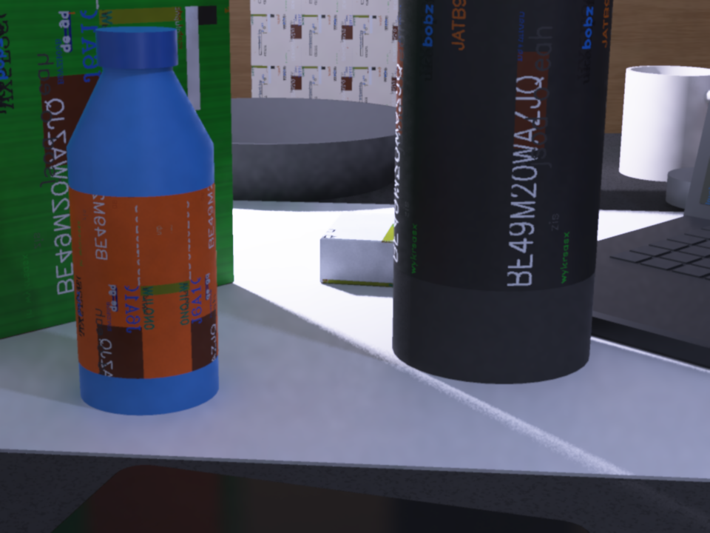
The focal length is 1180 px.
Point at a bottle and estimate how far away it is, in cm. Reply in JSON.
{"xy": [143, 233], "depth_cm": 43.4}
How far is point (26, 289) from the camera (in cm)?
54.0
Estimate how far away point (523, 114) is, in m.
0.459
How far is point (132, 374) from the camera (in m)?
0.449
